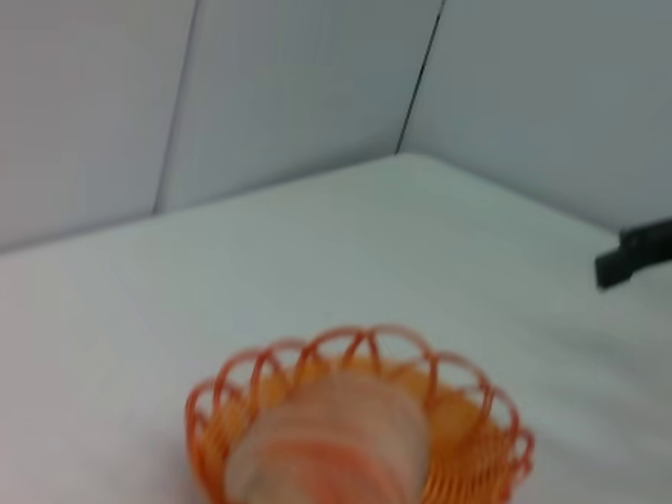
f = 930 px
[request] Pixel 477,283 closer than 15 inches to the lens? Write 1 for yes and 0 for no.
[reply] 0
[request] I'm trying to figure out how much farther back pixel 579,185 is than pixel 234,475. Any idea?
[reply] Approx. 21.2 inches
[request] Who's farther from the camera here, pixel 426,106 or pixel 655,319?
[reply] Pixel 426,106
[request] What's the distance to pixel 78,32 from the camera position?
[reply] Approx. 19.7 inches
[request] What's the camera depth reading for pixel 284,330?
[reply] Approx. 20.9 inches
